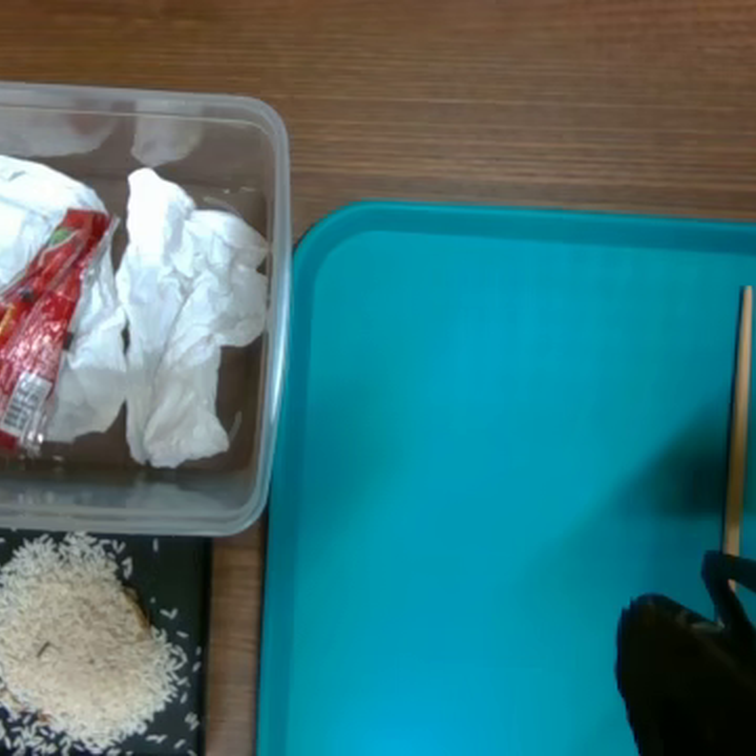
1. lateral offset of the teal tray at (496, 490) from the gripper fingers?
right 11.1 centimeters
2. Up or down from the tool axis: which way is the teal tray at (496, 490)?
down
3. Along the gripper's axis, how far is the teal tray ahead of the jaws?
24.3 centimeters
